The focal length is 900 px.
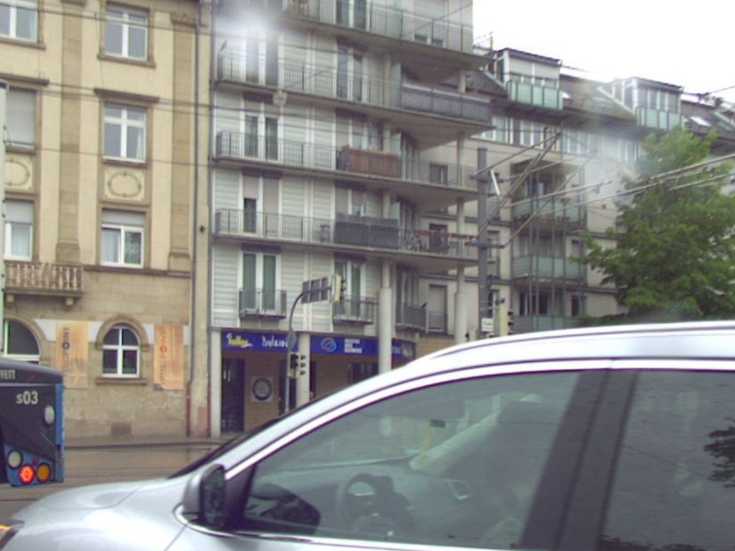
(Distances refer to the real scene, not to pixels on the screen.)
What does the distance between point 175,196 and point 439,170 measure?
16110mm

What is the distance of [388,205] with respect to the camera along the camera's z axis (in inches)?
1448

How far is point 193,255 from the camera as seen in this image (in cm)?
3137

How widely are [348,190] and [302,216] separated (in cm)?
242

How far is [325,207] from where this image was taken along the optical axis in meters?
35.0

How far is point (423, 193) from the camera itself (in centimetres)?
3772

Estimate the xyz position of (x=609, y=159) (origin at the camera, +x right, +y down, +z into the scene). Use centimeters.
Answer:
(1224, -575, 4987)

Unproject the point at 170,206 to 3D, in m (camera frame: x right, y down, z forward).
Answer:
(-6.91, -2.39, 31.06)

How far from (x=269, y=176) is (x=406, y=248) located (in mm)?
7321

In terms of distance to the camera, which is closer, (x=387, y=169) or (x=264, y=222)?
(x=264, y=222)

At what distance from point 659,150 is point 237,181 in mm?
21681

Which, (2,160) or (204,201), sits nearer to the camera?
(2,160)

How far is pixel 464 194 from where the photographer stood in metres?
38.1

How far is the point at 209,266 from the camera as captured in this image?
3175 centimetres

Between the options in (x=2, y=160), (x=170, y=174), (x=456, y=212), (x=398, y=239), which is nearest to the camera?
(x=2, y=160)

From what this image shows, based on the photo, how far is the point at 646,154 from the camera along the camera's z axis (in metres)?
44.6

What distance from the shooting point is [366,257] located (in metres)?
35.8

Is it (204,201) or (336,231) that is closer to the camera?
(204,201)

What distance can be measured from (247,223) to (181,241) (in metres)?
2.62

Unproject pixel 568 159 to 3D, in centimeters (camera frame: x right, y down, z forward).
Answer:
(981, -556, 4780)

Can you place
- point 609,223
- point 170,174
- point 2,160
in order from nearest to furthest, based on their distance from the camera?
point 2,160, point 170,174, point 609,223

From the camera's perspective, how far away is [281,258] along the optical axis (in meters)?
33.6

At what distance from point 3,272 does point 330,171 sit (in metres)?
28.6
